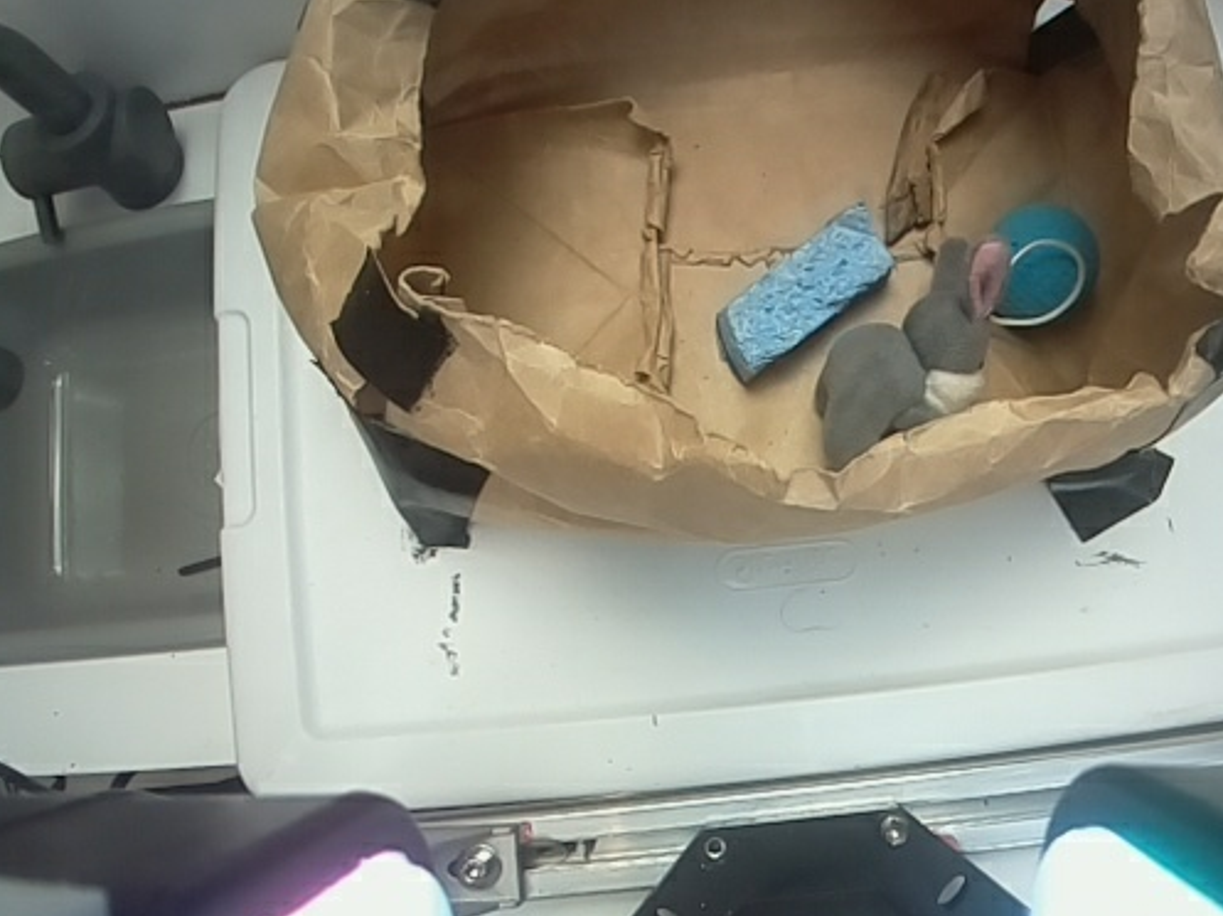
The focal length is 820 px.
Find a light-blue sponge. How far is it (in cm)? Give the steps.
Position in the image: (845, 257)
Opposite edges: (723, 352), (878, 235)
Size in the image = √((878 − 723)² + (352 − 235)²) = 194 px
True size ≈ 7.0 cm
Depth = focal length × true size ÷ size in the image = 820 × 7.0 ÷ 194 = 29.6 cm
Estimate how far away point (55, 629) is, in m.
0.314
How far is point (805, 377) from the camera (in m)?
0.301
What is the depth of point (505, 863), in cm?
28.4
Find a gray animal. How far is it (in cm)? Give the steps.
Position in the image: (889, 380)
Opposite edges: (824, 440), (1005, 280)
Size in the image = √((1005 − 824)² + (440 − 280)²) = 242 px
True size ≈ 7.1 cm
Depth = focal length × true size ÷ size in the image = 820 × 7.1 ÷ 242 = 24.1 cm
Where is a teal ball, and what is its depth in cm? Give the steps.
Position in the image: (1054, 245)
Opposite edges: (1047, 205), (1047, 321)
Size in the image = 321 − 205 = 116 px
True size ≈ 4.0 cm
Depth = focal length × true size ÷ size in the image = 820 × 4.0 ÷ 116 = 28.3 cm
